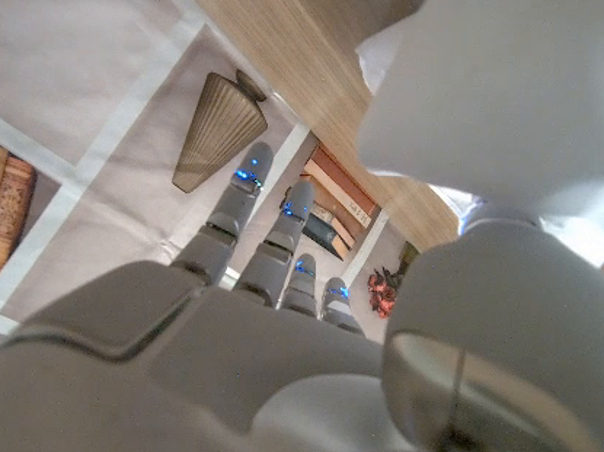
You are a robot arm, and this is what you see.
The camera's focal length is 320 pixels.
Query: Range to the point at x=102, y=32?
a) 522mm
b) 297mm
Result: b) 297mm
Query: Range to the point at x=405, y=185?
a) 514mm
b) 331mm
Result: b) 331mm
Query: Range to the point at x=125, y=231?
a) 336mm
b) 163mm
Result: a) 336mm
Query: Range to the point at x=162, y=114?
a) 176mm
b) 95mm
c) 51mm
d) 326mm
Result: d) 326mm
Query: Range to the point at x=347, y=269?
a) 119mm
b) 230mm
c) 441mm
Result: c) 441mm
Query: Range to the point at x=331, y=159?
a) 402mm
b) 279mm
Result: a) 402mm
